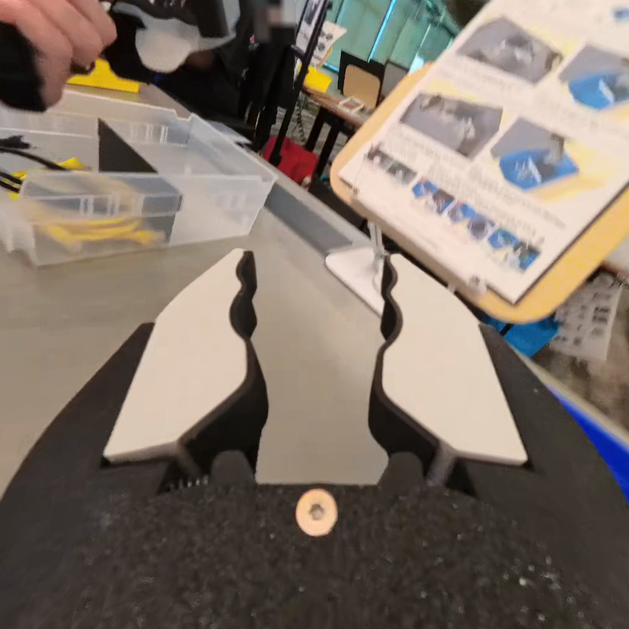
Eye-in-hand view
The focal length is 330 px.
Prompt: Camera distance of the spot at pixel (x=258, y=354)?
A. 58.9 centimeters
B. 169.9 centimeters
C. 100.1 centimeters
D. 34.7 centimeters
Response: D.

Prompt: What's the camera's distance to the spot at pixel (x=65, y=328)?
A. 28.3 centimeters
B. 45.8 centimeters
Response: A.

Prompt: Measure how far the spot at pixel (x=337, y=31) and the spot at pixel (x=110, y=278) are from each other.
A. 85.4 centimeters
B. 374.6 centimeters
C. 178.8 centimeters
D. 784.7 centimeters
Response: B.

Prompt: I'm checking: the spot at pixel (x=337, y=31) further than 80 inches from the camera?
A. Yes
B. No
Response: A.

